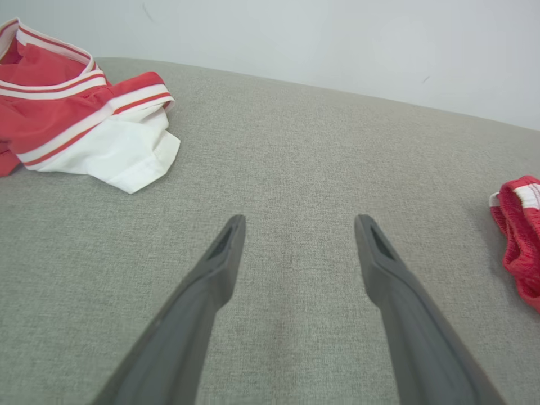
<question>Is the crumpled jersey near 50,113 out past 0.1 meters from the camera?
a) No
b) Yes</question>
<answer>b</answer>
<question>Which of point 451,282 and point 35,35 is at the front, depth-wise?
a) point 35,35
b) point 451,282</question>
<answer>b</answer>
<question>What is the distance between the camera and point 118,134?
a) 0.217 meters
b) 0.116 meters</question>
<answer>a</answer>
<question>Can you tell me whether the waistband near 522,242 or point 323,364 is closer to the camera?
a) point 323,364
b) the waistband near 522,242</question>
<answer>a</answer>
